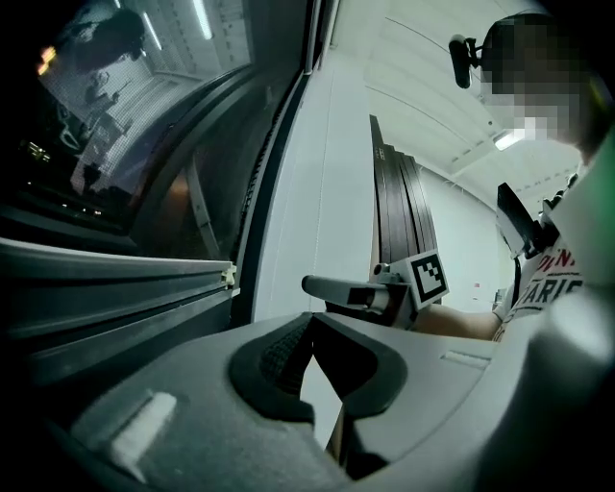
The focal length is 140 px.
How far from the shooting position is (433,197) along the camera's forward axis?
160.0 cm

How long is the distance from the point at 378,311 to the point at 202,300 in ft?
0.697

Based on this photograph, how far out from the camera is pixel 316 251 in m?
0.313

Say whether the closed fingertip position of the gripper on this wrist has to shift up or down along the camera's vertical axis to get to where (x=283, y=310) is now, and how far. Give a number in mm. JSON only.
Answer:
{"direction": "down", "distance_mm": 89}

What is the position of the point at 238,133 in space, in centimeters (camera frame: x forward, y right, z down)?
(18.9, -11.6, -18.2)

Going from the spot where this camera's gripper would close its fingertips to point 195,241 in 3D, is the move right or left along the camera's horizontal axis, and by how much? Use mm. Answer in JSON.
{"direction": "left", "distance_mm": 141}

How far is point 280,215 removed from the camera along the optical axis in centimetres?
31.7

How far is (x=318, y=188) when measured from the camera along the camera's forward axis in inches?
13.18

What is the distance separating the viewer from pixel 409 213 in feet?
1.760

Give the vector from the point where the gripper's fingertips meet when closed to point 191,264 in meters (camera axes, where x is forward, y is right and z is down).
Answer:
(0.016, -0.131, -0.031)

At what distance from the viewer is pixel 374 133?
439 millimetres

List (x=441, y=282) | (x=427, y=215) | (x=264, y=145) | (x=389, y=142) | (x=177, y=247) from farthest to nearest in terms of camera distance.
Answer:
1. (x=389, y=142)
2. (x=427, y=215)
3. (x=264, y=145)
4. (x=441, y=282)
5. (x=177, y=247)

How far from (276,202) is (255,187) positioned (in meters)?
0.074

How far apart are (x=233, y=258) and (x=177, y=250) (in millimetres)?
112

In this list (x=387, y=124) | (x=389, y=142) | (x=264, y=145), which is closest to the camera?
(x=264, y=145)

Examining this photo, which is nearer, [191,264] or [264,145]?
[191,264]

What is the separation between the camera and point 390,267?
19.3 centimetres

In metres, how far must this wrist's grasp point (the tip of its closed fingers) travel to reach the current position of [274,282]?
0.205

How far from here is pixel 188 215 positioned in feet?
0.426

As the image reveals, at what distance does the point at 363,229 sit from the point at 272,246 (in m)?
0.214

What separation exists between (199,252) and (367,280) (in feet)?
1.056

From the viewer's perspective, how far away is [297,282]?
0.300 metres

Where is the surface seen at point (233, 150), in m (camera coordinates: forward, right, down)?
(0.190, -0.119, -0.147)

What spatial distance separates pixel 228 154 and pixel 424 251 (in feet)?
2.323

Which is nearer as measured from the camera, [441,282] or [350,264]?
[441,282]

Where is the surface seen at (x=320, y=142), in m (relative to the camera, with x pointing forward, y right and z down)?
(0.356, 0.031, -0.283)

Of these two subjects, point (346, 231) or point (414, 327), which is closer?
point (414, 327)
